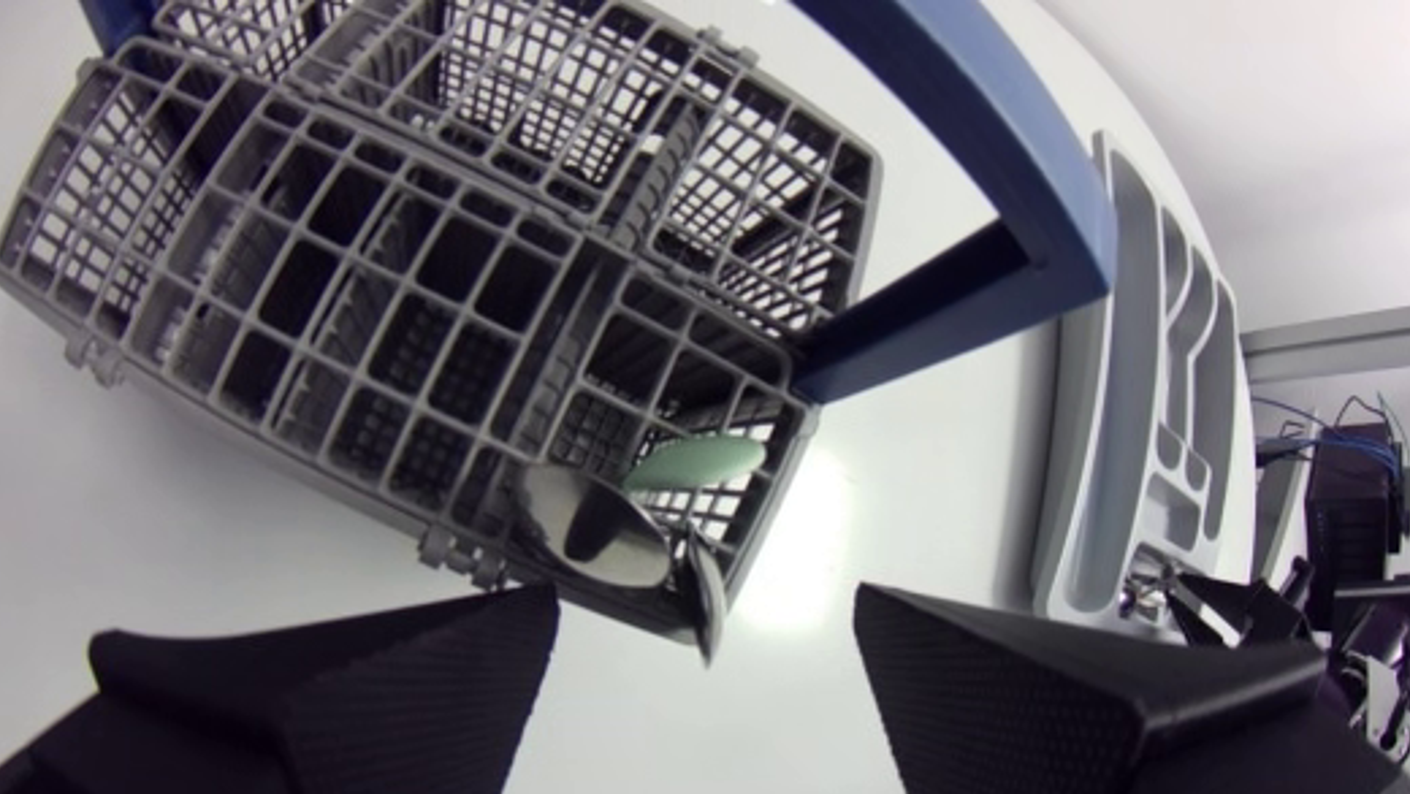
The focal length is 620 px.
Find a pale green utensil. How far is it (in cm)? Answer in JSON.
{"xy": [698, 462], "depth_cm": 11.9}
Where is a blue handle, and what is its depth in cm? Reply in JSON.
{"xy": [993, 288], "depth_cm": 8.4}
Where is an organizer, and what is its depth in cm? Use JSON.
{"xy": [519, 361], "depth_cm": 12.4}
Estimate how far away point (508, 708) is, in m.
0.085
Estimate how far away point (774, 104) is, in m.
0.156
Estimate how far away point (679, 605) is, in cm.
13.3
